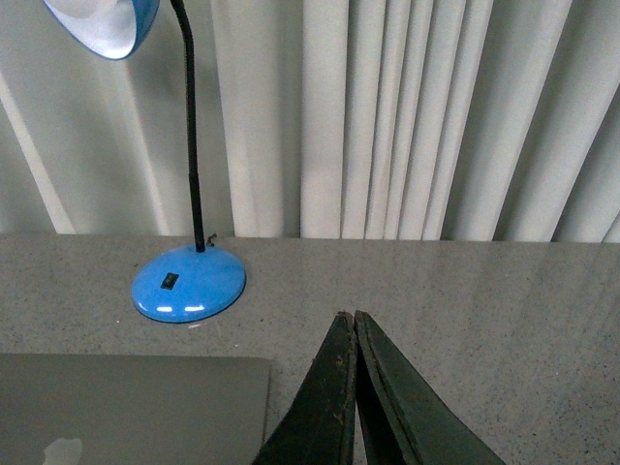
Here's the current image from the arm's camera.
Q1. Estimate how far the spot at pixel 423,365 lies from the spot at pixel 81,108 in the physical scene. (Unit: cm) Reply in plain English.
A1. That's roughly 53cm.

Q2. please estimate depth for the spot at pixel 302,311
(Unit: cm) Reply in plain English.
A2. Around 45cm.

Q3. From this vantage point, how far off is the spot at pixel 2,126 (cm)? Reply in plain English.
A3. Estimated at 51cm.

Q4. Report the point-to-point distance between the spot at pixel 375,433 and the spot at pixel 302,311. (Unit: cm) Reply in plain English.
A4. Roughly 38cm.

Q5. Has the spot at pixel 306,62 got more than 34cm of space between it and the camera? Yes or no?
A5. Yes.

